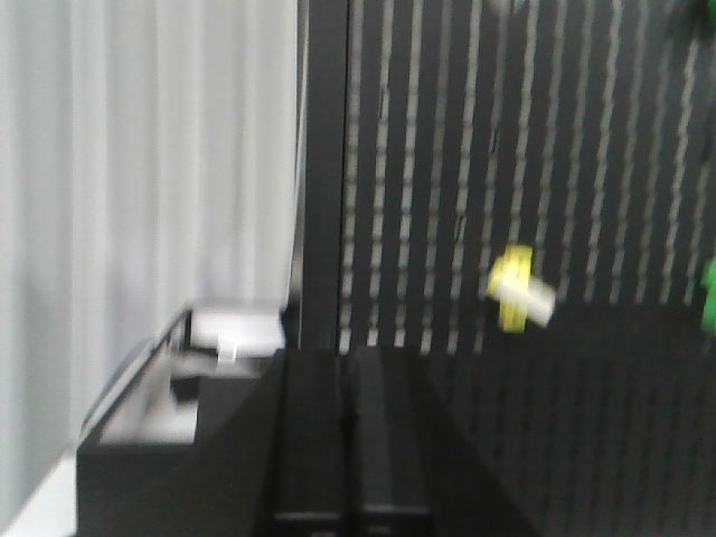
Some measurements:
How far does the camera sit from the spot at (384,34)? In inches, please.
Its depth is about 11.8 in.
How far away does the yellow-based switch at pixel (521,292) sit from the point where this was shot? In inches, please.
It's about 12.0 in away.
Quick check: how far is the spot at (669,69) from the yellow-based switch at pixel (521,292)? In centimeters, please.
~15.4 cm
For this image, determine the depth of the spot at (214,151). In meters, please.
It's roughly 1.018 m from the lens.
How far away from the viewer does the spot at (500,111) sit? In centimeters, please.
Close to 31.0 cm.
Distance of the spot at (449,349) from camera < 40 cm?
yep
